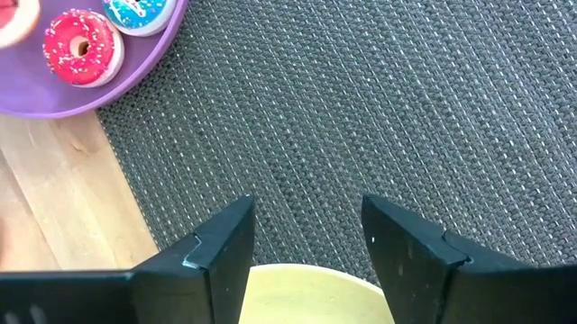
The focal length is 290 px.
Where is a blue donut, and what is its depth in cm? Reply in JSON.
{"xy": [139, 17], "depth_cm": 17.7}
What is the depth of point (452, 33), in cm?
17.7
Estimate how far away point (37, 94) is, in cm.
19.2
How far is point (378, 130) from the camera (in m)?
0.182
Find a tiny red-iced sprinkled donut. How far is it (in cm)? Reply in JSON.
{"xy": [83, 39], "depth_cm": 18.2}
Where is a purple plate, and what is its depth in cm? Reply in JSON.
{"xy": [37, 97], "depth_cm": 19.2}
